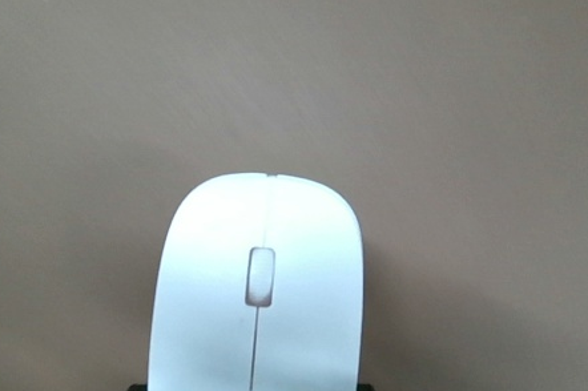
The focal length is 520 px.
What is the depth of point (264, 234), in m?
0.14
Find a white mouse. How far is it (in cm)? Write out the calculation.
Pixel: (256, 329)
Opposite edges: (150, 345), (358, 361)
Apparent size = sqrt((358 - 150)**2 + (361 - 345)**2) = 209 px
Real size ~ 5.8 cm
Depth = focal length * real size / apparent size = 520 * 5.8 / 209 = 14.4 cm
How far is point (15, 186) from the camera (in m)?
0.23
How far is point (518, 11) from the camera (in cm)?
21.6
